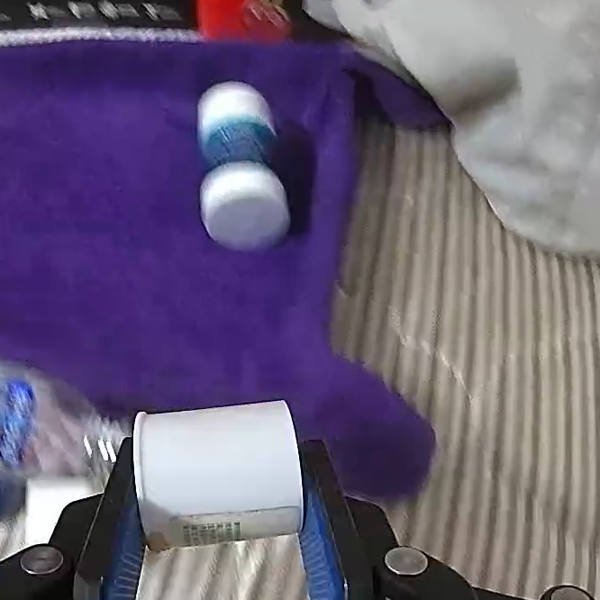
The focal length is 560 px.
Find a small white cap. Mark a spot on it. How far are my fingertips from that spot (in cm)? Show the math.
Where the fingertips would meet: pixel (230, 467), depth: about 12.9 cm
Small white cap: pixel (245, 203), depth: about 22.5 cm
Ahead = object depth - fingertip depth = 22.5 - 12.9 = 9.6 cm
Right of the fingertips: about 0.7 cm
Down from the fingertips: about -8.2 cm
Distance = sqrt(ahead^2 + right^2 + down^2) = sqrt(9.6^2 + 0.7^2 + (-8.2)^2) = 12.6 cm
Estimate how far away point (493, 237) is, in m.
0.250
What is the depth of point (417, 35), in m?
0.204
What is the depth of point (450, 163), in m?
0.276
